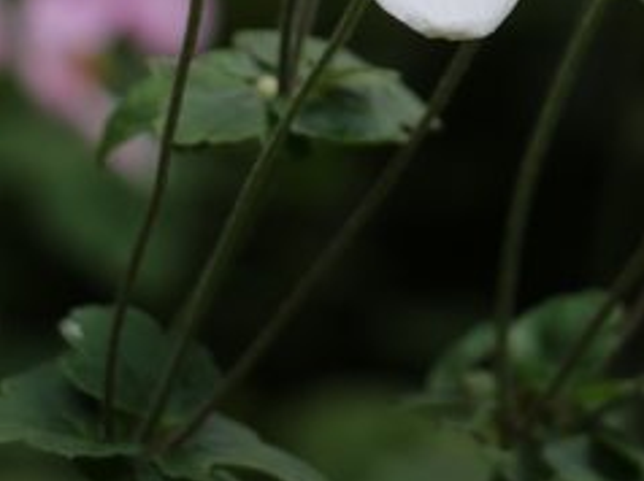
Q1. What's the distance from my viewpoint to the slender green stem located at (177, 82)? I need it in centimetres.
A1. 52.8 centimetres.

Q2. Distance of the slender green stem located at (177, 82) relative to the green leaf located at (255, 98)? I need it in centimetres.
A2. 5.3 centimetres.

Q3. distance camera the surface at (225, 79)
I need it in centimetres.
A3. 58.9 centimetres.

Q4. Compute the norm of the vector from the surface at (304, 66) to the surface at (225, 79). I need it in centimetres.
A4. 1.3 centimetres.

